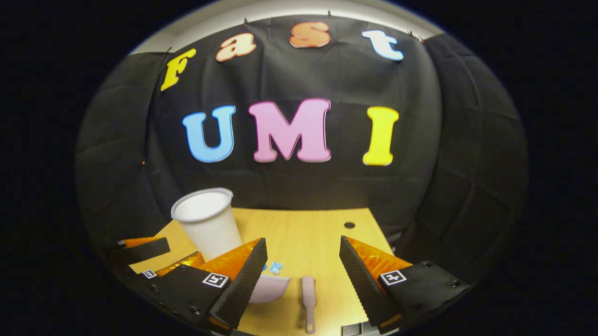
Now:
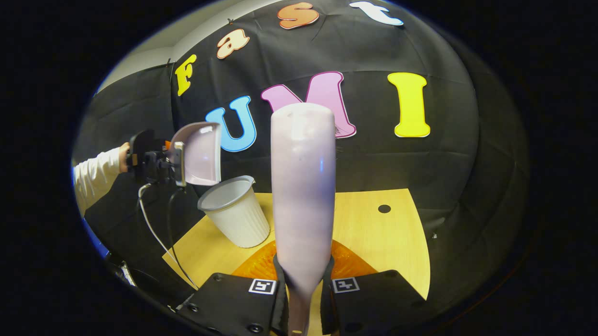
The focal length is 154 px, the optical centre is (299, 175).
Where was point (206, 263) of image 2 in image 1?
hidden
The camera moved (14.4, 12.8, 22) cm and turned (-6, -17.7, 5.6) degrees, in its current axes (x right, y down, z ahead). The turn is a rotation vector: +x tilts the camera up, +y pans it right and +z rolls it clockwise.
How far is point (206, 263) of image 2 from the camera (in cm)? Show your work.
In image 1: hidden, so can't triangulate
Depth by eye ≈ 37.9 cm
